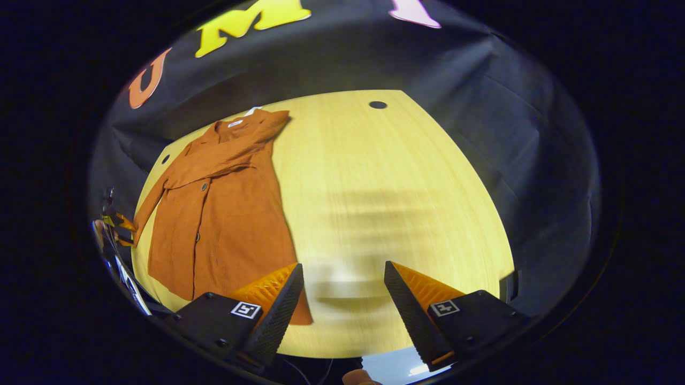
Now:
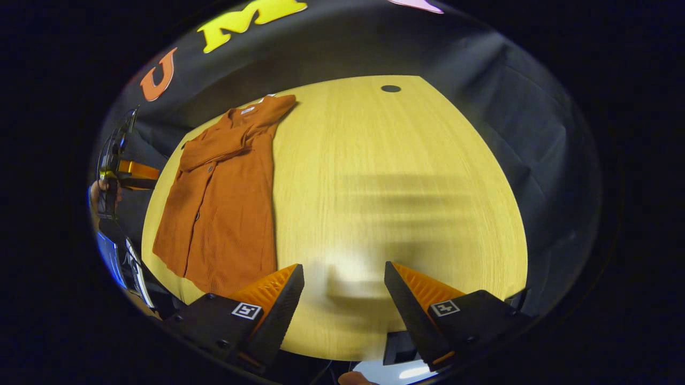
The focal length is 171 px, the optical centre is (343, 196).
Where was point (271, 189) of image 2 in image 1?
[281, 207]
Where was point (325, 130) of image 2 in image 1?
[323, 147]
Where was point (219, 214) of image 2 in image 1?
[225, 234]
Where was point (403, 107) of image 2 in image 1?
[391, 123]
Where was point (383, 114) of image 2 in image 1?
[375, 131]
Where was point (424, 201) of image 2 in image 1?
[422, 210]
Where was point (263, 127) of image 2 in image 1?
[260, 143]
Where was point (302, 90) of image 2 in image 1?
[292, 104]
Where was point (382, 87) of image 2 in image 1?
[369, 103]
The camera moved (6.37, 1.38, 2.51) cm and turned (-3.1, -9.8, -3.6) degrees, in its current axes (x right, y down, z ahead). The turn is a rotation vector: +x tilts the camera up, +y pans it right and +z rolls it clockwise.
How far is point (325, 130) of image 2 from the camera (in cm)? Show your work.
Same point in image 1: (323, 147)
Lens distortion: too large to triangulate
Estimated depth ≈ 32.7 cm
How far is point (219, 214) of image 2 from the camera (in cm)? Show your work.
Same point in image 1: (225, 234)
Lens distortion: too large to triangulate
Estimated depth ≈ 25.9 cm
